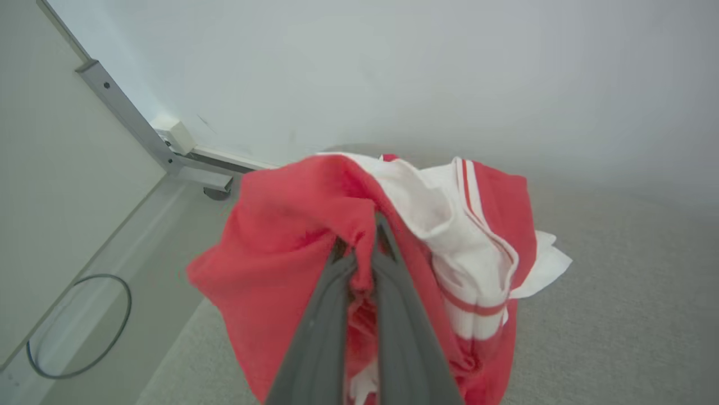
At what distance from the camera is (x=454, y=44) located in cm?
35.4

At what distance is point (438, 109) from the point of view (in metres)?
0.429

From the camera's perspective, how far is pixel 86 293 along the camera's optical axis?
643 millimetres

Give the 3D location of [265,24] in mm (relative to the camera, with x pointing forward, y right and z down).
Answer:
(422, -150, -302)

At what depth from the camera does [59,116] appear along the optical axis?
1.526ft

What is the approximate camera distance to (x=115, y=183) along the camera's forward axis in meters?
0.569

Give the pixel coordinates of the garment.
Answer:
(270, 247)

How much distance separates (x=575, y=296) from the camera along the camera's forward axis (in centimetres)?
22.0

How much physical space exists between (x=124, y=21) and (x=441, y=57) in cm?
62.4

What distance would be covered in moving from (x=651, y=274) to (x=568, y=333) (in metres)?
0.110

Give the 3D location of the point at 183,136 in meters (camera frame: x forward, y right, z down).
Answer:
(0.719, -0.475, -0.211)

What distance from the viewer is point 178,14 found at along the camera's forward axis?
0.460 meters

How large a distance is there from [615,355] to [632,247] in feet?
0.381

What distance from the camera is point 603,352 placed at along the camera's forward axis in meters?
0.193

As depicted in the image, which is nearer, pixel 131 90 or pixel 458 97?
pixel 458 97

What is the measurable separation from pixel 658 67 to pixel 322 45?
0.429 meters

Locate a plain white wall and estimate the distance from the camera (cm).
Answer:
(393,67), 40.4 cm

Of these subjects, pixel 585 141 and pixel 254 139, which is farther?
pixel 254 139

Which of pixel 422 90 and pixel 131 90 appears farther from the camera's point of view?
pixel 131 90
